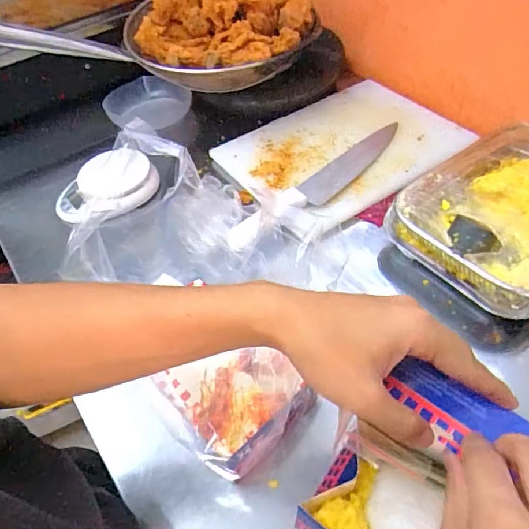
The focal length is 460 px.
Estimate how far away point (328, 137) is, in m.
0.709
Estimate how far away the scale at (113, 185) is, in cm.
70.4
